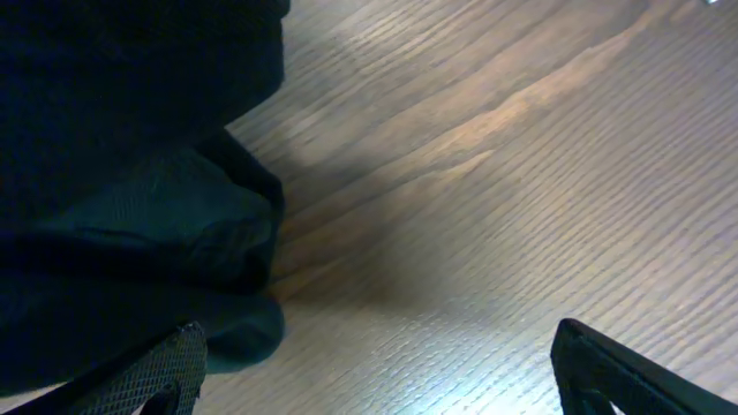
Estimate, in the real 3D scene, the distance from the point at 544,165 to the point at 474,309. -> 3.4 inches.
Compute the depth of the point at 321,197 in camera coordinates. -> 8.2 inches.
Depth of the point at 367,248 from the viewer? -> 7.9 inches.
the depth at the point at 544,165? -> 8.0 inches.
